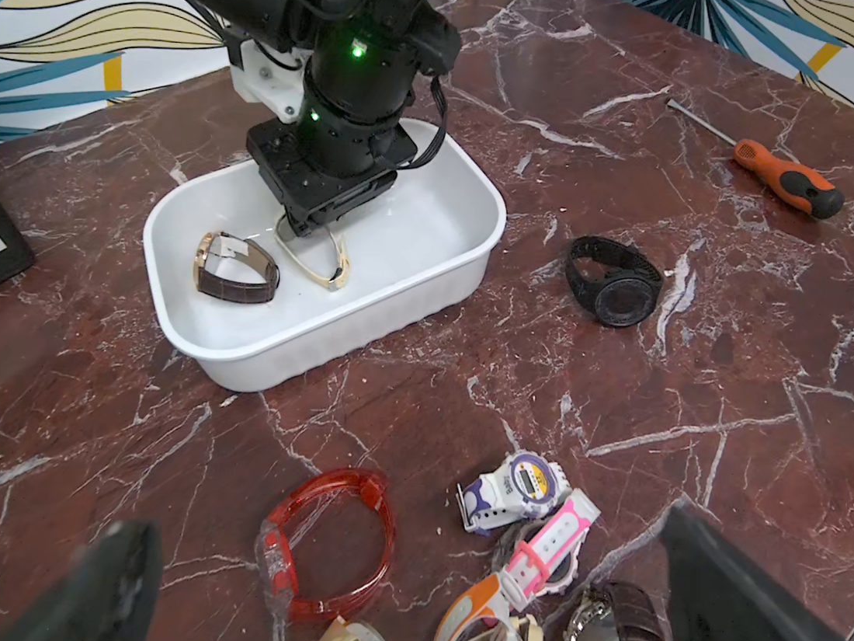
A crop window starts centred on the image; to bring it closer to the black watch at x=612, y=284, should it slide right or left? Answer: Right.
If the red watch at x=334, y=538 is to end up where the black watch at x=612, y=284 is now, must it go right or left in the camera view? Answer: Right.
